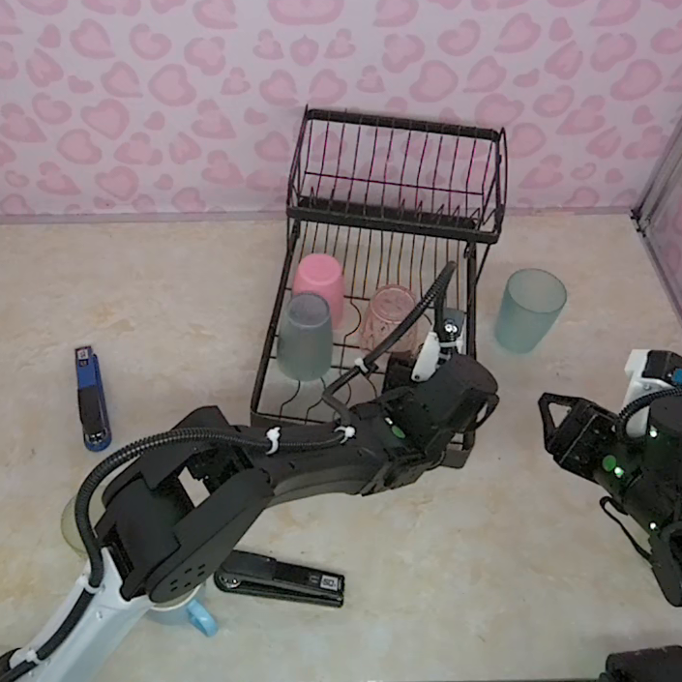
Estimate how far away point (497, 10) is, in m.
0.99
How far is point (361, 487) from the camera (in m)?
0.68
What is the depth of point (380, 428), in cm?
70.2
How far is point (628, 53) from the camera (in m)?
1.04
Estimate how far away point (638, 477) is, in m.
0.64
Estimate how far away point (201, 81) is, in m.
1.07
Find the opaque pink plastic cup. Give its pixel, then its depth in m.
(321, 274), 0.990 m
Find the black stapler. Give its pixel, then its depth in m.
(237, 570), 0.806 m
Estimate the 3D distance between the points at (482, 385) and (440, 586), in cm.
28.7
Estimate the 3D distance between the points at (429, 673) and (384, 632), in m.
0.06
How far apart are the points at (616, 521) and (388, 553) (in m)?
0.29
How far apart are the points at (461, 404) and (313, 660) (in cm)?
33.8
